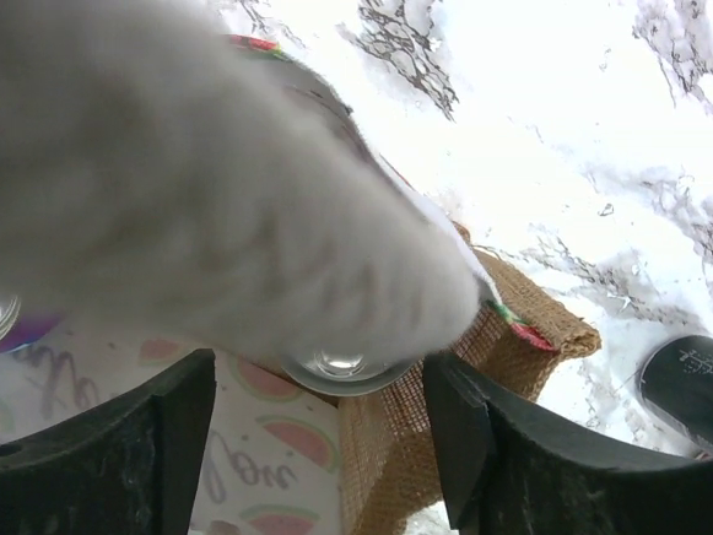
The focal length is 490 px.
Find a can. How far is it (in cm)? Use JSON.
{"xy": [685, 383], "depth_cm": 26.3}
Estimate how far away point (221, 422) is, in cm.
23.0
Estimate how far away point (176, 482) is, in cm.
11.0
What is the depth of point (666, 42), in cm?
24.4
